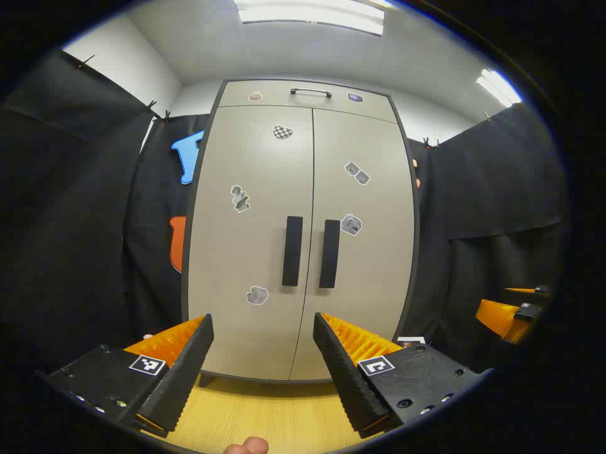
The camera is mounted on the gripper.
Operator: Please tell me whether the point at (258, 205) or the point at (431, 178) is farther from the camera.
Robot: point at (431, 178)
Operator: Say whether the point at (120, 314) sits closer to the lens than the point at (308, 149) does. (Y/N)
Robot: N.
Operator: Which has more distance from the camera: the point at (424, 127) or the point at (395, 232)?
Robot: point at (424, 127)
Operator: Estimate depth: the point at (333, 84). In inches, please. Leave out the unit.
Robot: 17.9
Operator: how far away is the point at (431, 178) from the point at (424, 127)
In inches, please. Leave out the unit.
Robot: 30.1
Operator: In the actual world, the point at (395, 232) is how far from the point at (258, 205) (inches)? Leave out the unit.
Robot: 11.8
